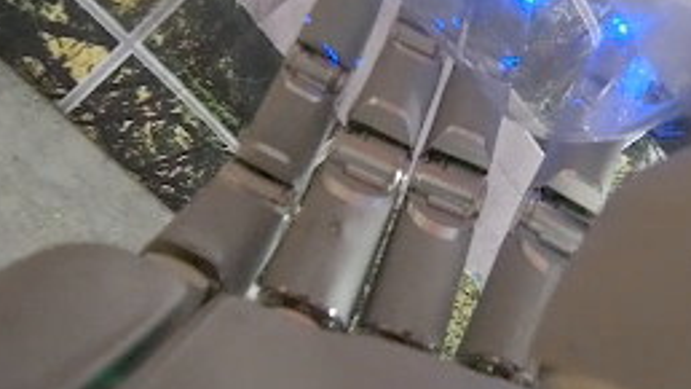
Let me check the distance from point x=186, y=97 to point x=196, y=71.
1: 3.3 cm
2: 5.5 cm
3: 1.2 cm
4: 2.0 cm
1: 3.3 cm
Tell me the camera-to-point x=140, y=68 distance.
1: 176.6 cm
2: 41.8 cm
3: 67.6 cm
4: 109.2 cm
3: 67.6 cm
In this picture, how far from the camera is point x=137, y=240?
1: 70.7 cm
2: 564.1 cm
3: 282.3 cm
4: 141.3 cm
1: 70.7 cm
